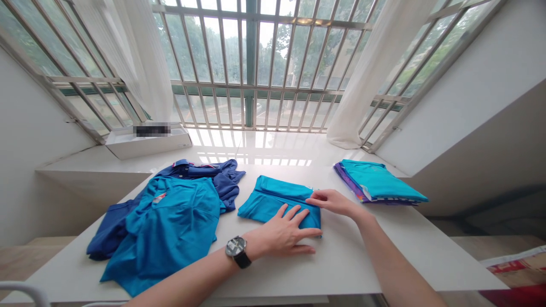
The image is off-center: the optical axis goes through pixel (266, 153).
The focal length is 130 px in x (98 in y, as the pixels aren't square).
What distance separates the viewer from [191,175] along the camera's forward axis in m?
0.485

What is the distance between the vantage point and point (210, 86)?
914 mm

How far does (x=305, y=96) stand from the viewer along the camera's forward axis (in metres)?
0.986

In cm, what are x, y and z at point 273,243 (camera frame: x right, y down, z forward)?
(1.5, 24.0, 26.5)

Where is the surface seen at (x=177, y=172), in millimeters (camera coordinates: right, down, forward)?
(-327, 95, 488)

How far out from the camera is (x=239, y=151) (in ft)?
4.715

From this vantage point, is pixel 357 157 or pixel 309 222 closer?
pixel 309 222

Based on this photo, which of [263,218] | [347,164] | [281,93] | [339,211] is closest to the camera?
[339,211]

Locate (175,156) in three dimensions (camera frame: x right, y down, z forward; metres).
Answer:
(-0.564, 0.032, 0.820)

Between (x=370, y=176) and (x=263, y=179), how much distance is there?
373mm

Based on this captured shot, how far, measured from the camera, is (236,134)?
1.232 metres

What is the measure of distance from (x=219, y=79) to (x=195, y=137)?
2.247 feet

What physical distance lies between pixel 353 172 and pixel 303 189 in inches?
8.14

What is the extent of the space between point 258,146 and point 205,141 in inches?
21.12

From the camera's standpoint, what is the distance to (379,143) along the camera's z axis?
33.70 inches

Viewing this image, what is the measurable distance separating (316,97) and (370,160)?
2.319 feet

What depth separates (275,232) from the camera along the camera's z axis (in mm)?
286

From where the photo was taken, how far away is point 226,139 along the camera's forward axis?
1.290 m

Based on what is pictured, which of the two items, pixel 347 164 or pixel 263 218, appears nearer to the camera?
pixel 263 218

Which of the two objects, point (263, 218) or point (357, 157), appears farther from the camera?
point (357, 157)

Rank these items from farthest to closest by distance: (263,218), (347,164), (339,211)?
(347,164)
(263,218)
(339,211)

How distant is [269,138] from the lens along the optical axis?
1.258 metres

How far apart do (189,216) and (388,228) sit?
508mm
